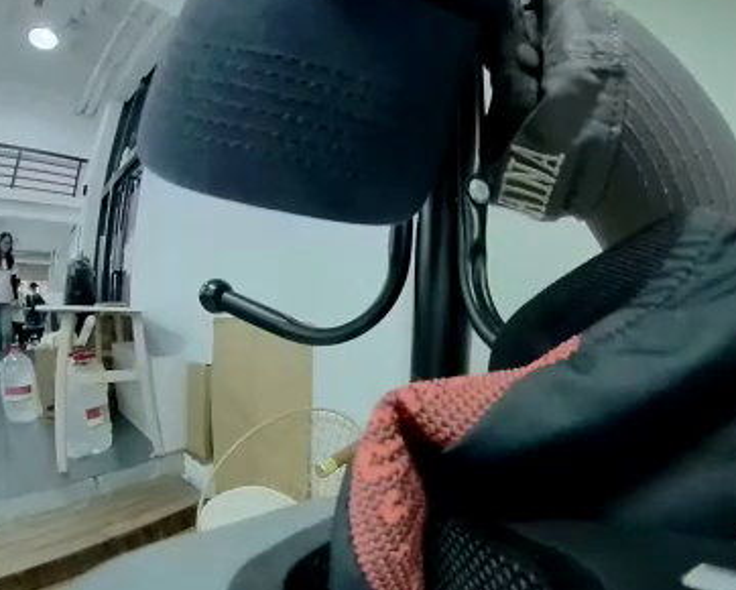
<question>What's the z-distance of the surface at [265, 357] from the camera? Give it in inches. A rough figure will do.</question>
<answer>45</answer>
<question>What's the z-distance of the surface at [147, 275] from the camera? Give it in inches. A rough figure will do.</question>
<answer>74</answer>
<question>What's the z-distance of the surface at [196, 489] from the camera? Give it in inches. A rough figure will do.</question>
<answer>48</answer>
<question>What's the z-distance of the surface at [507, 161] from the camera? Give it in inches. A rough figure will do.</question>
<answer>5</answer>
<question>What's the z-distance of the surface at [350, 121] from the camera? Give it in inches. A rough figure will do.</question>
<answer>3</answer>
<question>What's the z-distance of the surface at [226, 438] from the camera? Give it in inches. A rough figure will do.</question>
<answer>49</answer>
